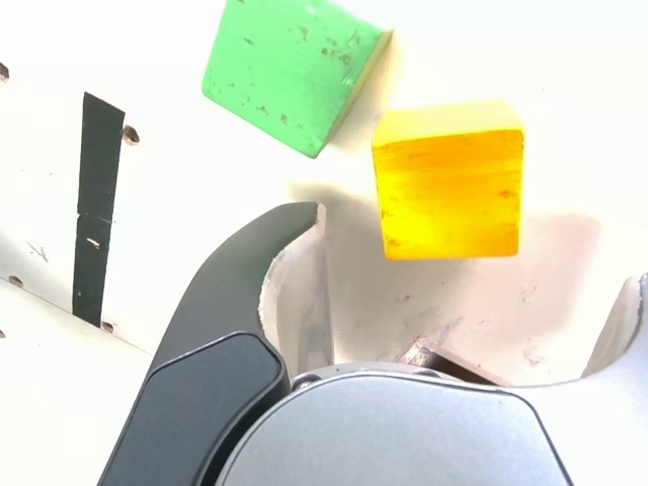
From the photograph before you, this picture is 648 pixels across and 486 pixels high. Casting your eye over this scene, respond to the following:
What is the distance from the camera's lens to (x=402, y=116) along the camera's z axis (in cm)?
13.2

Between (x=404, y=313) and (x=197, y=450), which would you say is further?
(x=404, y=313)

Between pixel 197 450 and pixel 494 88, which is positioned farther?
pixel 494 88

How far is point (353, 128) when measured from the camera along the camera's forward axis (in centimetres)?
15.2

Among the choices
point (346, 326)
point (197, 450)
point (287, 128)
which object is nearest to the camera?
point (197, 450)

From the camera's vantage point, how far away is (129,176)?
0.187 m

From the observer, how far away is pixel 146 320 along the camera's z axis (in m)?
0.237

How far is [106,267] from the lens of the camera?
22.2 cm

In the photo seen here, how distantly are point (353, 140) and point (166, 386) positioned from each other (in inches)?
4.52

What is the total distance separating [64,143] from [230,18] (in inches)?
5.04

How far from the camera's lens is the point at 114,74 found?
163 millimetres

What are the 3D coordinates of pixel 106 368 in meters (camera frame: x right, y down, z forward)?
(-0.150, 0.087, 0.274)

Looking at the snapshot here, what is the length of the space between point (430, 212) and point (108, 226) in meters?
0.169

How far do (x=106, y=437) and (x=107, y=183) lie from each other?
9.70 inches

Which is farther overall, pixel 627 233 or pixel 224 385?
pixel 627 233

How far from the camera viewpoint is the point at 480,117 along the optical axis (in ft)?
0.377

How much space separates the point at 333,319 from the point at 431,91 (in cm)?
11.7

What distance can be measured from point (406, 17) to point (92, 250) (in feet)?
0.641

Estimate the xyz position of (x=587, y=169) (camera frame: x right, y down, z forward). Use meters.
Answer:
(0.095, -0.026, 0.140)

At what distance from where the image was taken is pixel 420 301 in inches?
7.27

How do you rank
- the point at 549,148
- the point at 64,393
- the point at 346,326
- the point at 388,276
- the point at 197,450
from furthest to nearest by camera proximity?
the point at 64,393, the point at 346,326, the point at 388,276, the point at 549,148, the point at 197,450

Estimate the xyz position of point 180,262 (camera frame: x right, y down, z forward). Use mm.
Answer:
(-74, 10, 207)

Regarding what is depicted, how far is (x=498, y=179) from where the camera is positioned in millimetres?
109
